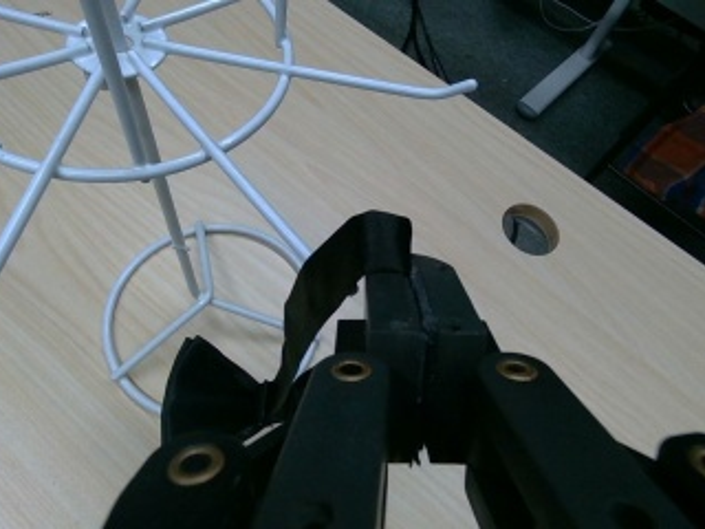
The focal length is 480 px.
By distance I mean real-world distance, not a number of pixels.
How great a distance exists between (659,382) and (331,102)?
0.343 meters

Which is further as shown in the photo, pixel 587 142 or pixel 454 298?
pixel 587 142

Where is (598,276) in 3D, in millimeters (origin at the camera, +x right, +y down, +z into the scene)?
(197, 10, 379)

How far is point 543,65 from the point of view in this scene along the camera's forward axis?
1.491 m

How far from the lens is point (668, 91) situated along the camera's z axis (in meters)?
0.907

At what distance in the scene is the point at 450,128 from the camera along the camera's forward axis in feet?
1.409

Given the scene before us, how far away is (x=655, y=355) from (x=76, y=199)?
1.443ft

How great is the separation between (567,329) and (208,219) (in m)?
0.277

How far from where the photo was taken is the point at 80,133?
36.9cm

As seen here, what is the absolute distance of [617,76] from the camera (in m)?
1.499

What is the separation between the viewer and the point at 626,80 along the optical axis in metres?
1.497

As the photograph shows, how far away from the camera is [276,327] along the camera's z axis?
308mm

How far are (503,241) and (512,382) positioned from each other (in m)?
0.329

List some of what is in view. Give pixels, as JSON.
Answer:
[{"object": "black strap", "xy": [342, 274]}]

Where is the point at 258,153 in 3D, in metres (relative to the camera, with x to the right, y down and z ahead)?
(-0.075, -0.089, 0.386)

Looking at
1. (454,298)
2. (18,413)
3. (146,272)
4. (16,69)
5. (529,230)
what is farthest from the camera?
(529,230)

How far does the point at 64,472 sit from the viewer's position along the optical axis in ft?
0.873

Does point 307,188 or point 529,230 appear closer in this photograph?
point 307,188
